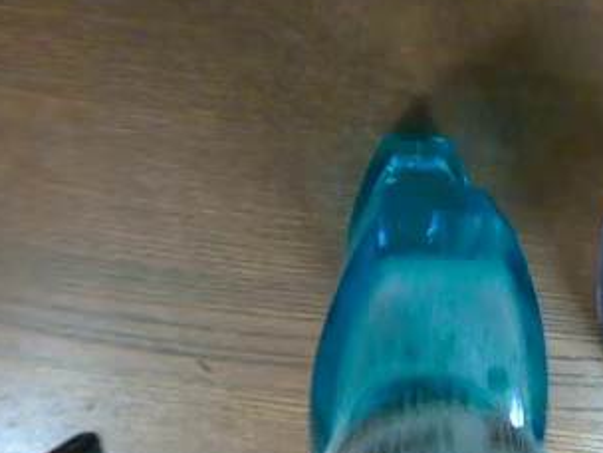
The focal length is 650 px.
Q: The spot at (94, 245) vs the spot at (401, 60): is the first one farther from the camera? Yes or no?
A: Yes
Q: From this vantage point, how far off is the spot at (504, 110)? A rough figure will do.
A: 8 in
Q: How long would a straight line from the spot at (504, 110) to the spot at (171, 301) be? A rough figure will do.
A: 5 in
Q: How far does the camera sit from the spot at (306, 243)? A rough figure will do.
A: 9 in
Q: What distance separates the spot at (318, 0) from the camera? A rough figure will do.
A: 8 in
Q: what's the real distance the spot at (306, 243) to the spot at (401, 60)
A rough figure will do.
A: 3 in
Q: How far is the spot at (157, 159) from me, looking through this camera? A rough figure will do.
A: 9 in
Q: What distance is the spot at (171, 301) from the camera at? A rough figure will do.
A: 10 in
